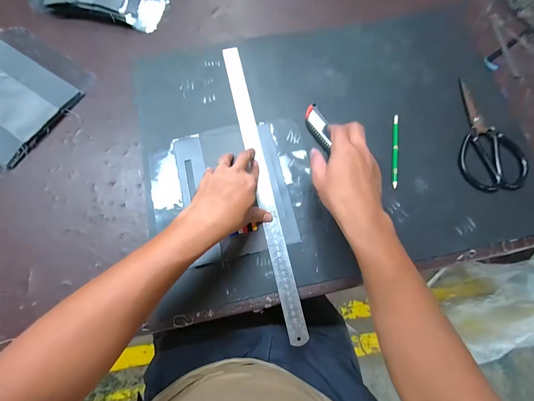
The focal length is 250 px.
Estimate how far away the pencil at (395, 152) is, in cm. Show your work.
Opposite edges: (395, 114), (394, 189)
Real size across the view ~ 12.9 cm
Size in the image = sqrt((395 - 394)**2 + (189 - 114)**2) = 75 px
Distance from the camera = focal length * real size / size in the image = 250 * 12.9 / 75 = 43.0 cm
